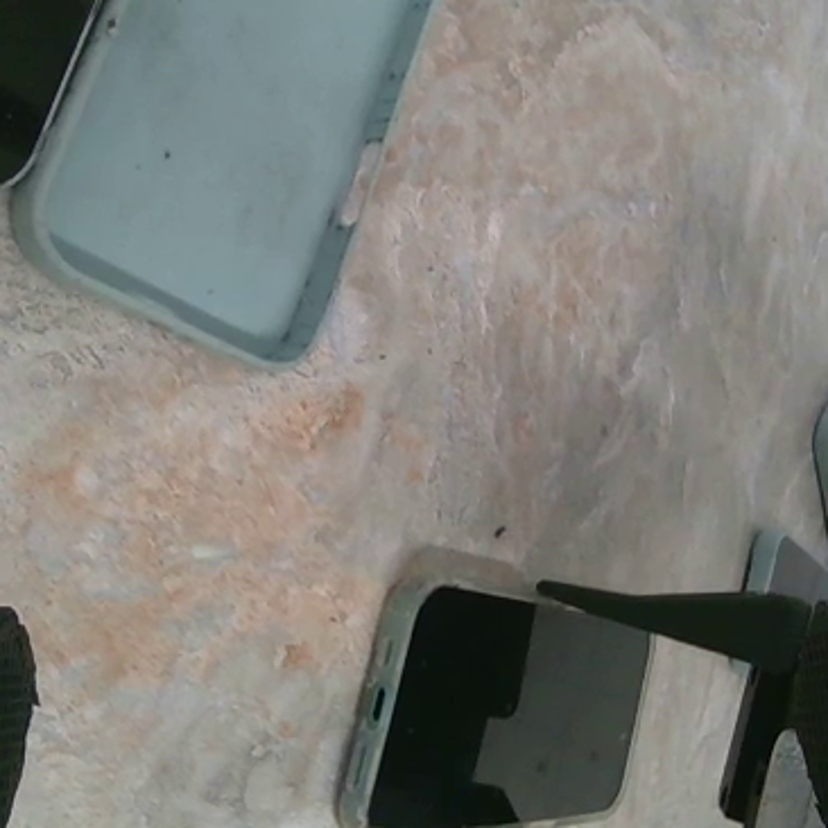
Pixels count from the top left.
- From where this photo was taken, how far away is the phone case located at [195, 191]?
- 19.0 cm
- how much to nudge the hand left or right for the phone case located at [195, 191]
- left 4.6 cm
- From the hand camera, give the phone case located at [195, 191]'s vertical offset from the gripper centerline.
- up 1.6 cm
